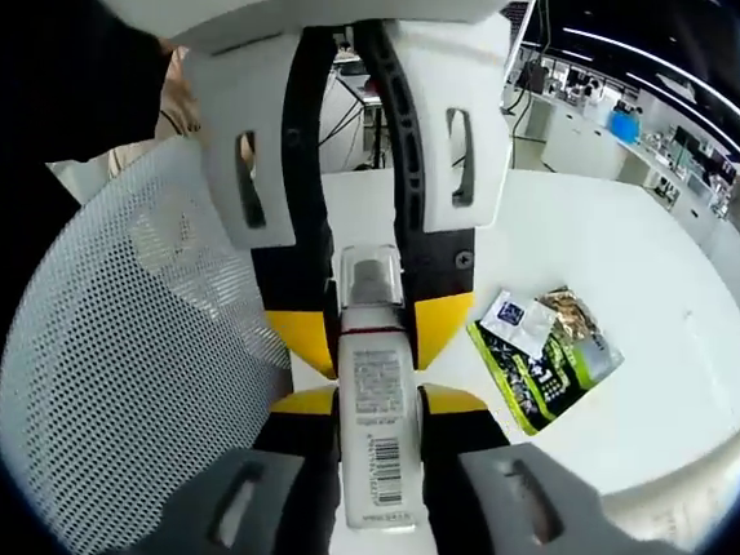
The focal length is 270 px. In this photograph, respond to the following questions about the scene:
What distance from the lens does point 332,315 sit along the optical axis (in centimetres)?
9.8

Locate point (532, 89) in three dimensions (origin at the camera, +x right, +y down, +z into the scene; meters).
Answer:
(1.906, -2.212, 2.217)

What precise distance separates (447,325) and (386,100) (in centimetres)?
7.4

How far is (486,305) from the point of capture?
0.796ft

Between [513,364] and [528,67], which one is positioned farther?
[528,67]

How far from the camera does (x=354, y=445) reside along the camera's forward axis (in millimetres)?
81

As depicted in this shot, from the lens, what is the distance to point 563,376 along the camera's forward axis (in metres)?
0.184

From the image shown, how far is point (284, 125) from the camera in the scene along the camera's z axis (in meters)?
0.060

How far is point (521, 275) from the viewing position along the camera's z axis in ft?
0.883

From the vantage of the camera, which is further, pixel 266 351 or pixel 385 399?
pixel 266 351

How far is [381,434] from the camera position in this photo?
8.3cm

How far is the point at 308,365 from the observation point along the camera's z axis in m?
0.203

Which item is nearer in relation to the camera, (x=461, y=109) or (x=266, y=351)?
(x=461, y=109)

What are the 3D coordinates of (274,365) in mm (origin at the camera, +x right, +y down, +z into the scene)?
(-78, 72, 205)

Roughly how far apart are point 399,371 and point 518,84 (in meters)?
3.670

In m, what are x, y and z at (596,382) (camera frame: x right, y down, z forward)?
(0.208, 0.102, 0.174)

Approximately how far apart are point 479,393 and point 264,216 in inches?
7.61

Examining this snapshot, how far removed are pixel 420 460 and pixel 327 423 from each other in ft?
0.114

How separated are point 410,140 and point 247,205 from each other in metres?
0.049

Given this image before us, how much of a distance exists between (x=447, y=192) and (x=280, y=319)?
0.065 meters

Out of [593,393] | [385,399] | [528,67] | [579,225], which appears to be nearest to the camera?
[385,399]

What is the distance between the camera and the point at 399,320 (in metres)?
0.109

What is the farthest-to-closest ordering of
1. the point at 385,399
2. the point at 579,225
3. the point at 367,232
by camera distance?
the point at 579,225 → the point at 367,232 → the point at 385,399
